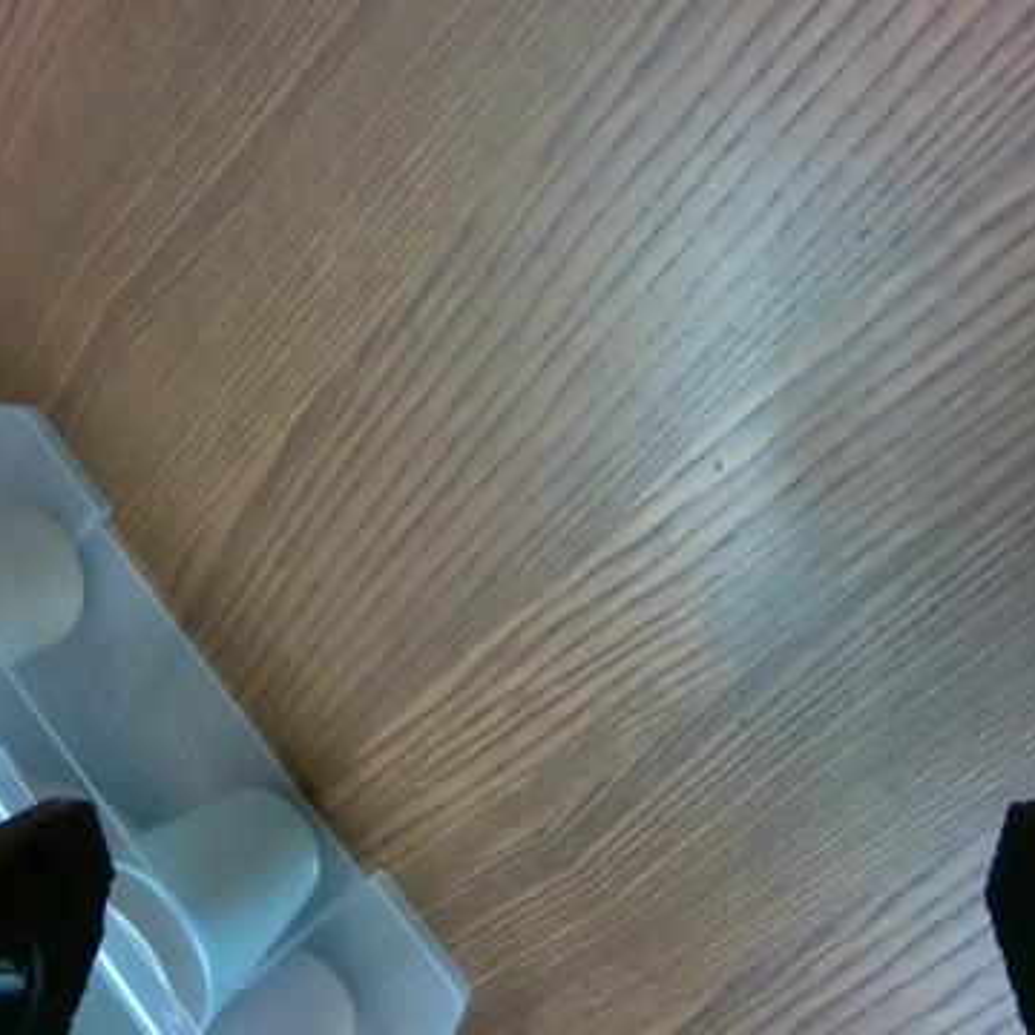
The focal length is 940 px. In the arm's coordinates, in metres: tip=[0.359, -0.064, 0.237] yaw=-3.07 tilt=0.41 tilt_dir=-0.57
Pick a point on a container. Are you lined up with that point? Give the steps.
Container: pixel (30, 694)
Spot straight below the gripper: (774, 491)
Error right in the picture: about -0.248 m
Error up in the picture: about -0.073 m
Picture right, in the arm's axes = (cos(yaw), sin(yaw)) = (cos(-3.07), sin(-3.07)) = (-0.997, -0.072)
Picture up, in the arm's axes = (-sin(yaw), cos(yaw)) = (0.072, -0.997)
Move = error right * picture right + error up * picture up = -0.248 * (-0.997, -0.072) + (-0.073) * (0.072, -0.997) = (0.242, 0.091) m
New position = tip + move = (0.359, -0.064) + (0.242, 0.091) = (0.601, 0.027) m
Length of the move = sqrt(0.242^2 + 0.091^2) = 0.259 m
Lined up (within 0.02 m)? 0.259 >= 0.02, so no
